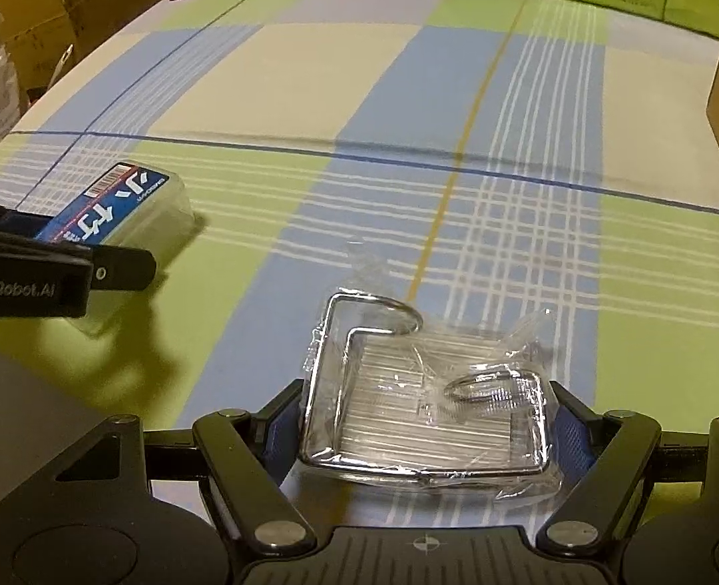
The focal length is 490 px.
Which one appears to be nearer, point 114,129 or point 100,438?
point 100,438

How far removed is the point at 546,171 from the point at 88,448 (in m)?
0.231

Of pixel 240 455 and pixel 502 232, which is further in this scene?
pixel 502 232

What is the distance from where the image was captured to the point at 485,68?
0.997ft

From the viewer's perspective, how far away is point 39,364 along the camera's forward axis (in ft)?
0.665

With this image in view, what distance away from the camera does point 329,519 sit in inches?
5.35

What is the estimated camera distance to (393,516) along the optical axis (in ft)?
0.433

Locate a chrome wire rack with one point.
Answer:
(421, 410)

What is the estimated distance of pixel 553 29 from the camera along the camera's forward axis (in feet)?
1.098

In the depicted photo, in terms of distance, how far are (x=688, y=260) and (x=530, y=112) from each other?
13.1cm

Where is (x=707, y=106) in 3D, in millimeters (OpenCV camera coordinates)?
(221, -119, 247)

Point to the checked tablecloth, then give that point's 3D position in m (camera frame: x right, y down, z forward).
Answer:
(307,88), at (-0.038, -0.135, 0.313)

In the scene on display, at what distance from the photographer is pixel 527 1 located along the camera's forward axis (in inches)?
14.77

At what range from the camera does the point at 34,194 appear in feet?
0.970

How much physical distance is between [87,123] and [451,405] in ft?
1.182

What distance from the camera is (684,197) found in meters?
0.212

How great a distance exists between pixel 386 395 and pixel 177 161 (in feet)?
0.707

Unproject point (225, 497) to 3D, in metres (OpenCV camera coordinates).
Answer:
(-0.021, 0.031, 0.069)

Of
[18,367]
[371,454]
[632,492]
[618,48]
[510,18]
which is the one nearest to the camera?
[632,492]
